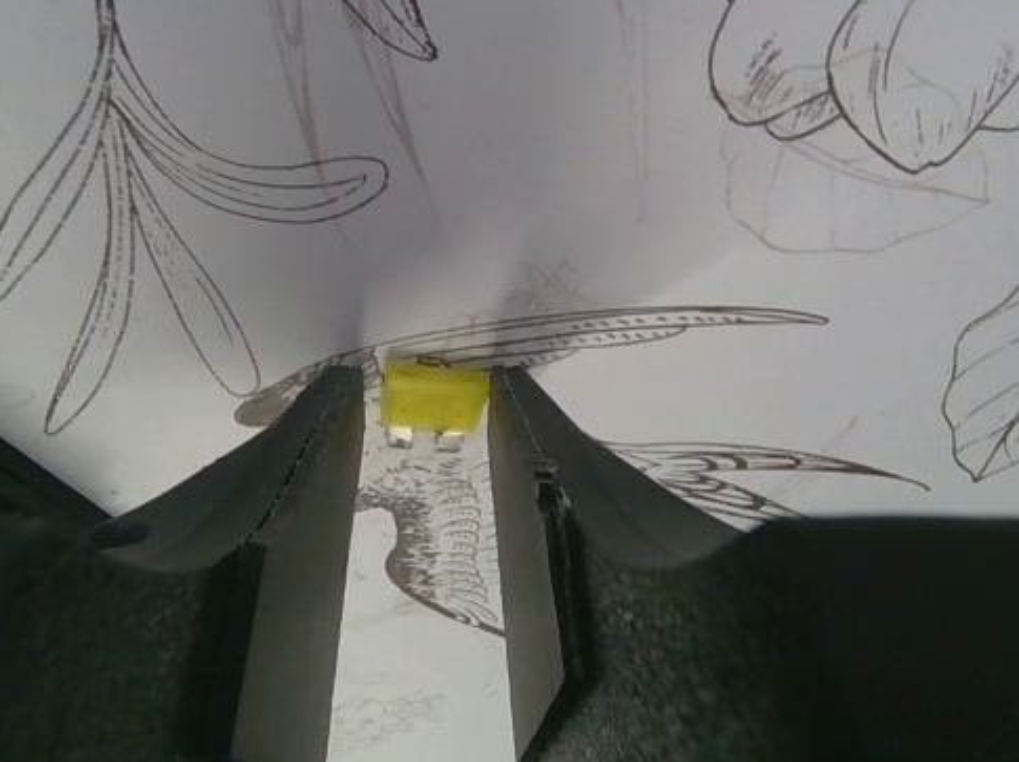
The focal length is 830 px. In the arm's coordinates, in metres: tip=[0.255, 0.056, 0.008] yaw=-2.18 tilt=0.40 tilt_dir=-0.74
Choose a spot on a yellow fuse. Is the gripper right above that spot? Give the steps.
Yellow fuse: pixel (427, 397)
Where the gripper would land: (405, 383)
Gap right in the image ≈ 0.005 m
Gap up in the image ≈ -0.003 m
Image right, in the arm's axes = (cos(yaw), sin(yaw)) = (cos(-2.18), sin(-2.18)) = (-0.572, -0.820)
Image up, in the arm's axes = (-sin(yaw), cos(yaw)) = (0.820, -0.572)
Move = gap right * image right + gap up * image up = 0.005 * (-0.572, -0.820) + (-0.003) * (0.820, -0.572) = (-0.005, -0.002) m
New position = tip + move = (0.255, 0.056) + (-0.005, -0.002) = (0.250, 0.054) m
Length of the move = sqrt((-0.005)^2 + (-0.002)^2) = 0.005 m
Lined up (within 0.02 m)? 0.005 < 0.02, so yes
